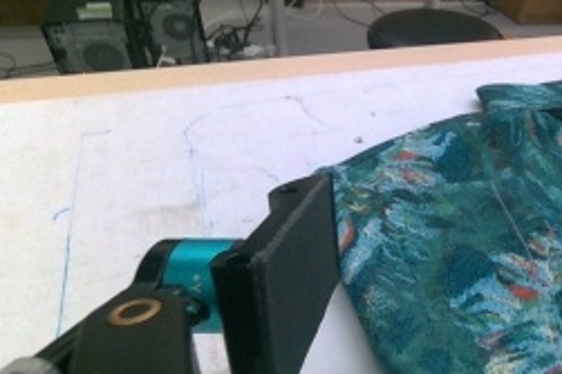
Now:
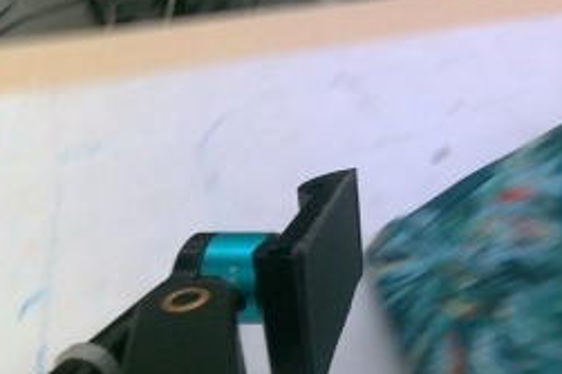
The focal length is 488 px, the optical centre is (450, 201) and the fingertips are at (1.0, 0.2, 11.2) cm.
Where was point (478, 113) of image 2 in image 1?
[390, 117]
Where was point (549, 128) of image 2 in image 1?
[436, 120]
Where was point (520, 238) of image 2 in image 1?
[411, 180]
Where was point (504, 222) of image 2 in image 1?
[401, 170]
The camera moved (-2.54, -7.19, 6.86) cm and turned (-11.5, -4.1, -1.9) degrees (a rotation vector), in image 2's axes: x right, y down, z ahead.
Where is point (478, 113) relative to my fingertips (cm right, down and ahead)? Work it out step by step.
Same point in image 1: (390, 117)
Lens distortion: small
Corrected for the turn = (390, 117) rotated by (11.5, 4.1, 1.9) degrees = (428, 10)
Disparity in y = 10 - 113 = -103 px
Pixels from centre = 10 - 201 = -191 px
Depth = (focal length × move down - pixels from centre × move ahead) / disparity = (488 × (-7.19) - (-191) × 6.86) / (-103) = (-3508.72 - (-1310.26)) / (-103) = -2198.46 / (-103) = 21.3 cm
Right of the camera = (x - centre x) × depth / focal length = (478 - 450) × 21.3 / 488 = 1.2 cm
Down from the camera = (y - centre y) × depth / focal length = (113 - 201) × 21.3 / 488 = -3.8 cm
From the fingertips = (right, down, depth) - fingertips = (1.2, -3.8, 21.3) - (1.0, 0.2, 11.2) = (0.2, -4.0, 10.1) cm
Between the fingers? no
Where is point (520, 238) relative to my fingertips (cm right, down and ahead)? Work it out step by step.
Same point in image 1: (411, 180)
Lens distortion: small
Corrected for the turn = (411, 180) rotated by (11.5, 4.1, 1.9) degrees = (448, 79)
Disparity in y = 79 - 238 = -159 px
Pixels from centre = 79 - 201 = -122 px
Depth = (focal length × move down - pixels from centre × move ahead) / disparity = (488 × (-7.19) - (-122) × 6.86) / (-159) = (-3508.72 - (-836.92)) / (-159) = -2671.8 / (-159) = 16.8 cm
Right of the camera = (x - centre x) × depth / focal length = (520 - 450) × 16.8 / 488 = 2.4 cm
Down from the camera = (y - centre y) × depth / focal length = (238 - 201) × 16.8 / 488 = 1.3 cm
From the fingertips = (right, down, depth) - fingertips = (2.4, 1.3, 16.8) - (1.0, 0.2, 11.2) = (1.4, 1.1, 5.6) cm
Between the fingers? no
